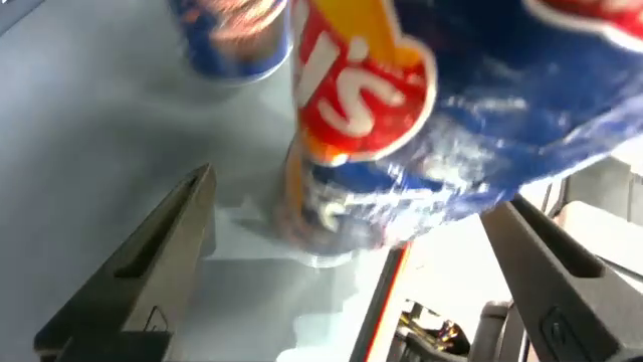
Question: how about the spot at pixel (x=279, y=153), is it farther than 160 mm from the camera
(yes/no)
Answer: yes

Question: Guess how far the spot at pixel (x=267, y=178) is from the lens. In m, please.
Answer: 0.204 m

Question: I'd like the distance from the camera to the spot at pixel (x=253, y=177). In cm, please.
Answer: 20.1 cm

